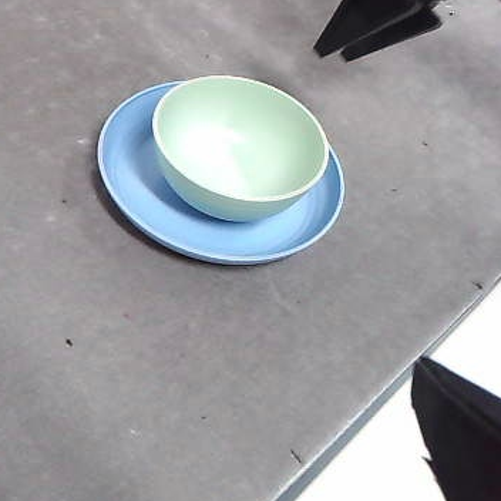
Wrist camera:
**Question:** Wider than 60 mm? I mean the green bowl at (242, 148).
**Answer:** yes

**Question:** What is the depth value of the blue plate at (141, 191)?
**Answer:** roughly 506 mm

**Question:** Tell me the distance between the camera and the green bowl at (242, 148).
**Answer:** roughly 550 mm

